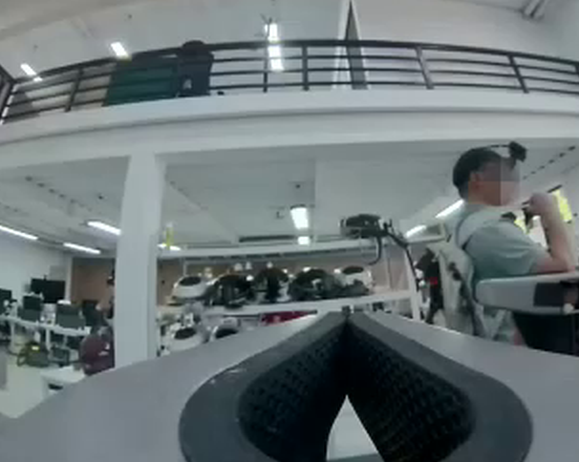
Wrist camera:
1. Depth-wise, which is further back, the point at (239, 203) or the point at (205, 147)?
The point at (239, 203) is more distant.
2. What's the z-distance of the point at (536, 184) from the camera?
I'd estimate 3.83 m.
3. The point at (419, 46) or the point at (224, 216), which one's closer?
The point at (419, 46).
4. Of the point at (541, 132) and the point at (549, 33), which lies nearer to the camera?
Pretty sure it's the point at (541, 132).
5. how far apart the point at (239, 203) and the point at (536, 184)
It comes to 4.97 m.
